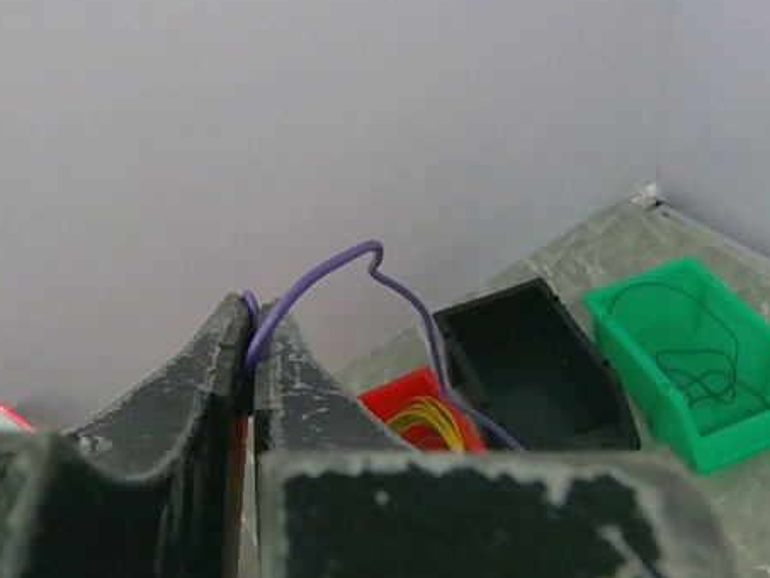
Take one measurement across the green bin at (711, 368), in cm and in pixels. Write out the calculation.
Actual span ≈ 18.7 cm
Edges: (666, 265), (743, 458)
Span in the image = √((743 − 666)² + (458 − 265)²) = 208 px
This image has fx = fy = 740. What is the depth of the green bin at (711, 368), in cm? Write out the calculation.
Distance = focal length × actual span ÷ span in the image = 740 × 18.7 ÷ 208 = 66.5 cm
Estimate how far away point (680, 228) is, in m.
0.86
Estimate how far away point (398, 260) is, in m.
0.79
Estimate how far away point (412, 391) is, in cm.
68.2
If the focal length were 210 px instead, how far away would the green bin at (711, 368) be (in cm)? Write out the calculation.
Distance = focal length × actual span ÷ span in the image = 210 × 18.7 ÷ 208 = 18.9 cm
